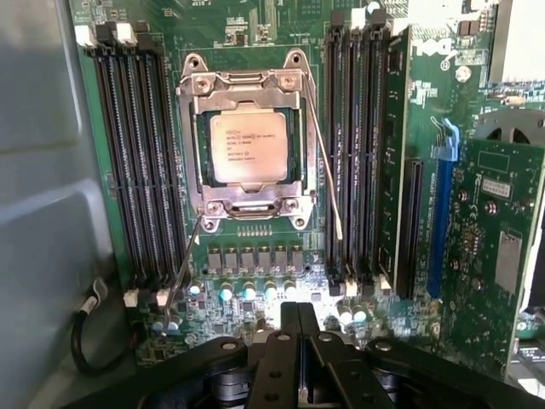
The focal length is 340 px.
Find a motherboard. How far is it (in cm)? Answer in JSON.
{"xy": [255, 34], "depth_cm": 18.1}
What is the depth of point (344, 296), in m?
0.23
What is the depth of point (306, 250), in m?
0.22
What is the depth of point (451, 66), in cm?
18.6
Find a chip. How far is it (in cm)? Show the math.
Position in the image: (249, 146)
Edge pixels: (210, 148), (287, 148)
Size in the image = 287 − 210 = 77 px
Actual size ≈ 4.3 cm
Distance = focal length × actual size ÷ size in the image = 340 × 4.3 ÷ 77 = 19.0 cm
